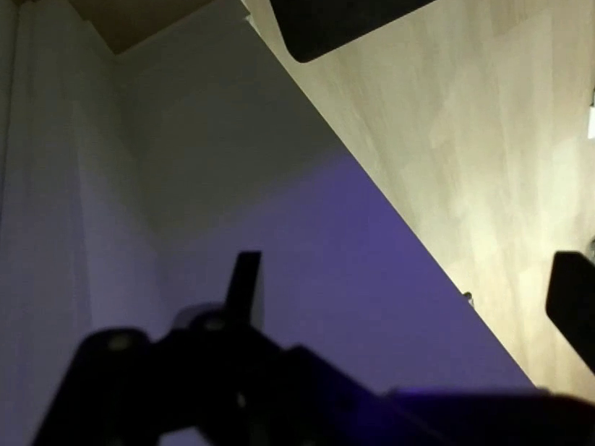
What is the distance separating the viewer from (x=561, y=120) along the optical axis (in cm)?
228.2

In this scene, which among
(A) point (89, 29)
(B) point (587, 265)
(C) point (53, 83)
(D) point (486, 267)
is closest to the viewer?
(B) point (587, 265)

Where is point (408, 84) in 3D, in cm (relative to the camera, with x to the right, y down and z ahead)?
(39.8, -49.7, 188.3)

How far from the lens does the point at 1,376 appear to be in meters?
0.51

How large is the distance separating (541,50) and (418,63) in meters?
0.53

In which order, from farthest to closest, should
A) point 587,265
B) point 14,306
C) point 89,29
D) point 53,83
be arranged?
point 89,29 > point 53,83 > point 14,306 > point 587,265

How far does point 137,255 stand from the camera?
2.551ft

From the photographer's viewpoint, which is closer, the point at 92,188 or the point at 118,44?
the point at 92,188

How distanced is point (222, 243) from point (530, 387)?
0.47 meters

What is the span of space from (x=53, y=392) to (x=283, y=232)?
40.0 cm

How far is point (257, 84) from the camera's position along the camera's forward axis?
109.5cm

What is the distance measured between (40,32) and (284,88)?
1.673 ft

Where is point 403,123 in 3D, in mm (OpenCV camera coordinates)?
(397, -376, 1988)

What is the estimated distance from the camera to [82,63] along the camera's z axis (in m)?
1.03

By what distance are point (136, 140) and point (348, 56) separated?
893 millimetres

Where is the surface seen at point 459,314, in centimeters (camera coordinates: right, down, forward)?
(19.2, 10.9, 63.1)

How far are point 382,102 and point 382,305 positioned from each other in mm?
1350

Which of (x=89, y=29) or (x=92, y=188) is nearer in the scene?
(x=92, y=188)

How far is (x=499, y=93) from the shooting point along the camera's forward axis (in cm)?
205.9

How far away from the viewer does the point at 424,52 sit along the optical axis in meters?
1.82

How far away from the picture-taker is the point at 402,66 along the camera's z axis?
1830 mm

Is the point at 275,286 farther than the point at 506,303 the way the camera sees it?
No

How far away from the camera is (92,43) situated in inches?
47.77
